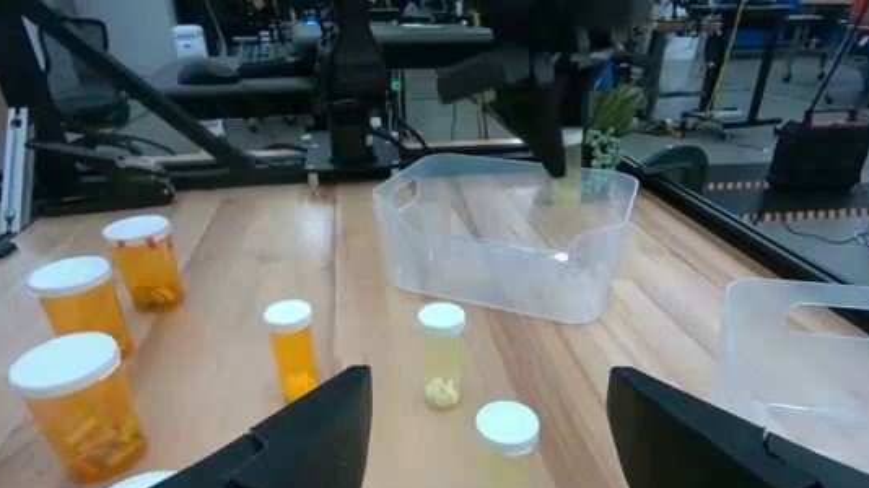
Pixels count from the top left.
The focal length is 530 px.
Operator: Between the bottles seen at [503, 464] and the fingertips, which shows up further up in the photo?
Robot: The fingertips.
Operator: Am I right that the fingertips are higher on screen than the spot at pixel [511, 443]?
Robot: Yes.
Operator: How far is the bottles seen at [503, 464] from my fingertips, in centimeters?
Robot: Approx. 13.1cm.
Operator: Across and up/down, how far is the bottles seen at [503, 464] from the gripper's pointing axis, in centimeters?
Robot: Right 1.5cm, down 9.2cm.
